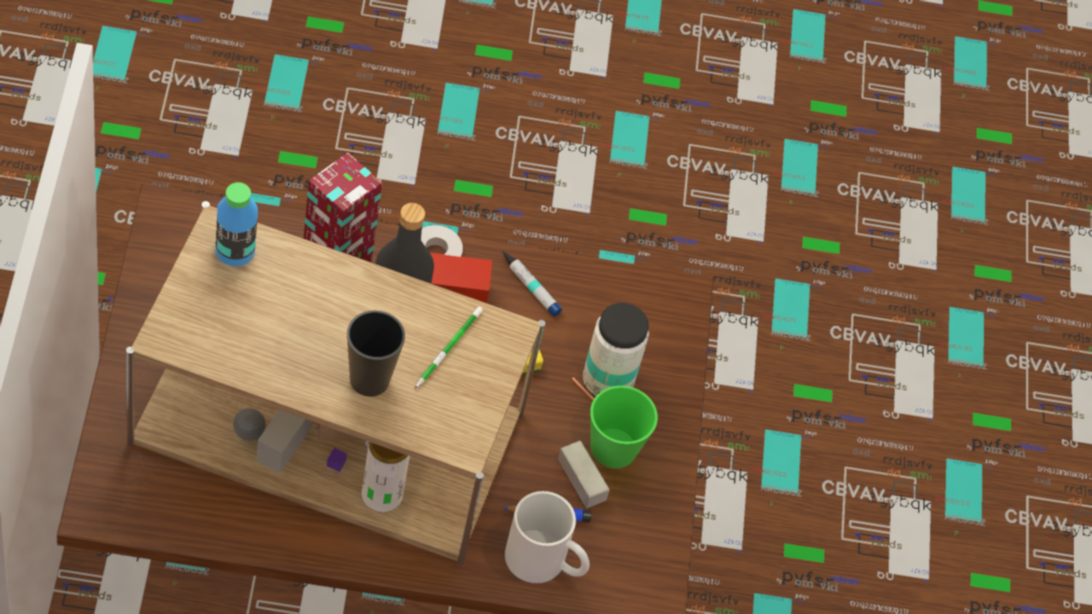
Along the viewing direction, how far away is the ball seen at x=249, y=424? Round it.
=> Close to 3.3 meters.
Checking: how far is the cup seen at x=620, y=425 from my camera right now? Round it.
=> Roughly 3.5 meters from the viewpoint.
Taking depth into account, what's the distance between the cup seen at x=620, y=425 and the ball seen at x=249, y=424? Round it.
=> I'd say 0.5 meters.
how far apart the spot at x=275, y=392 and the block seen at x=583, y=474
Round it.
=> It comes to 0.5 meters.
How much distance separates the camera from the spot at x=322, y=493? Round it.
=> It's about 3.3 meters away.
